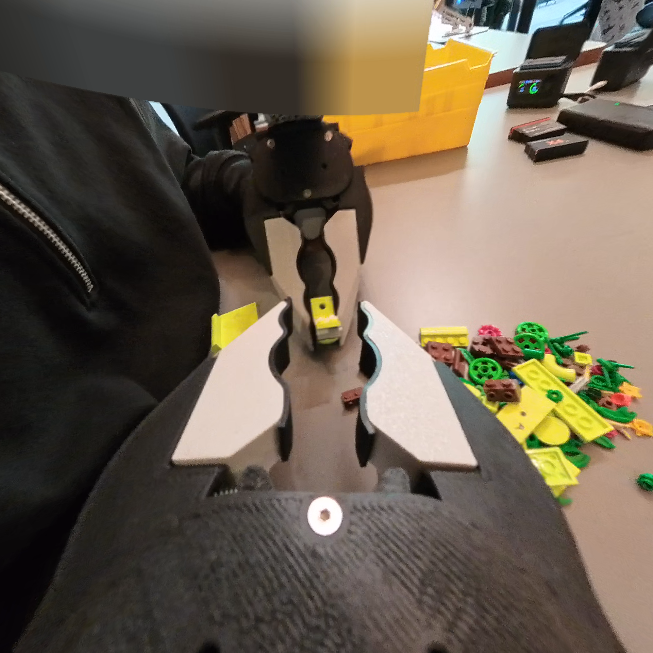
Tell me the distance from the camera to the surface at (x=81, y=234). roughly 177 millimeters
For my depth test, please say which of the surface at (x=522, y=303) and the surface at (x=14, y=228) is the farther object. the surface at (x=522, y=303)
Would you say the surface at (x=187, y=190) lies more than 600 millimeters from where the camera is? no
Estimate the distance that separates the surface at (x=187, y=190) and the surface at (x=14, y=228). roughly 210 millimeters
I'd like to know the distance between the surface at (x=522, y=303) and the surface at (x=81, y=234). roughly 317 millimeters
